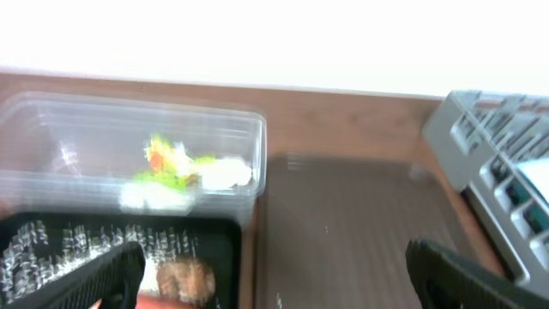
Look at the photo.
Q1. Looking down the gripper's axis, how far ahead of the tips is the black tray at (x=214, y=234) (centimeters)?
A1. In the pointing direction, the distance still to close between the jaws and the black tray at (x=214, y=234) is 20.6 cm.

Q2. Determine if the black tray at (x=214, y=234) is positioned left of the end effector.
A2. yes

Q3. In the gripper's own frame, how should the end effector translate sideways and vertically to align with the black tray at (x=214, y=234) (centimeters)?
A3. The in-plane displacement from the gripper axis to the black tray at (x=214, y=234) amounts to 7.9 cm left and 17.8 cm down.

